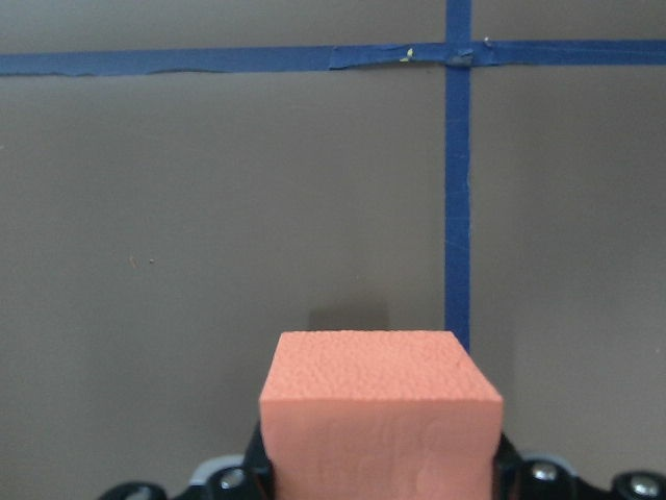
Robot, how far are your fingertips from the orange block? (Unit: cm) 3.3 cm
